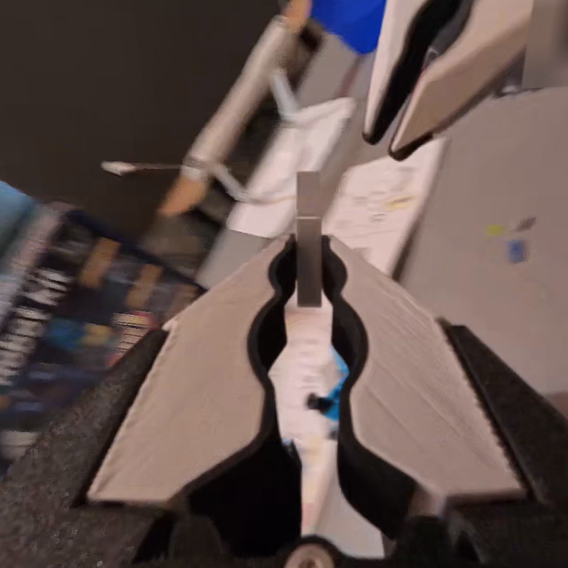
Tell me the distance from the camera to the grey beam @ column 308, row 205.
Approx. 142 mm
Which object lies further away from the lens, the spot at pixel column 152, row 88 or the spot at pixel column 415, row 273?
The spot at pixel column 152, row 88
How much distance separates the camera from the spot at pixel column 511, row 194?
Approx. 312 mm
What's the distance between the grey beam @ column 308, row 205 and the spot at pixel column 322, row 401?
Approx. 95 mm
How far from the camera would you say the spot at pixel column 363, row 75 is?
Approx. 614 mm
Tell me how far into the scene the spot at pixel column 322, row 401 sits, measured from the camera.
Approx. 196 mm
